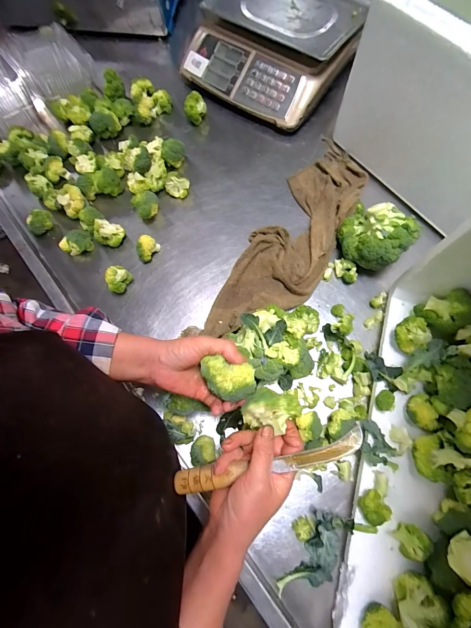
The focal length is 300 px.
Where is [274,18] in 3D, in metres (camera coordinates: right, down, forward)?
(0.087, -0.668, 0.681)

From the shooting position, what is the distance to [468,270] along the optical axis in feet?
1.382

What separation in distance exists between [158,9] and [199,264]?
2.228ft

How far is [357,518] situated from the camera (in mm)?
415

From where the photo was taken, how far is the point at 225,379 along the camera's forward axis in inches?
13.00

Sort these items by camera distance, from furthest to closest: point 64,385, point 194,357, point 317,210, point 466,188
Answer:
point 317,210, point 466,188, point 194,357, point 64,385

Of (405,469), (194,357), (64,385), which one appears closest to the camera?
(64,385)

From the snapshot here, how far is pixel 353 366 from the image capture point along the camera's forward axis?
497mm

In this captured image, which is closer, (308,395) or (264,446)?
(264,446)

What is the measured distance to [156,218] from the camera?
2.056 ft

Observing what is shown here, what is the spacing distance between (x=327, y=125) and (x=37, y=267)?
0.694 m

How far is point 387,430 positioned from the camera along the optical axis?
450 millimetres

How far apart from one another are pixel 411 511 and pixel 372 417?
128 millimetres

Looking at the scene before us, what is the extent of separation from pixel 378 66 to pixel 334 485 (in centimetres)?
69.7

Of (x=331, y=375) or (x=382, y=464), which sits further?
(x=331, y=375)

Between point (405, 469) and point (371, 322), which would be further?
point (371, 322)

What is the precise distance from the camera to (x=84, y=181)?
2.013ft

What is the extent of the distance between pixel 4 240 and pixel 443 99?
1.715 meters

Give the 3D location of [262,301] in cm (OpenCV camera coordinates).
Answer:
(4.9, -2.2, 55.2)

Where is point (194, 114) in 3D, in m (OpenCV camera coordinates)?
(-0.092, -0.451, 0.682)

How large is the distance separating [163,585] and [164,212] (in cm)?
59.1

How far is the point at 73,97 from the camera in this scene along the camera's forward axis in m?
0.676

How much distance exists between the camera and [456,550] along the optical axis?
353 mm
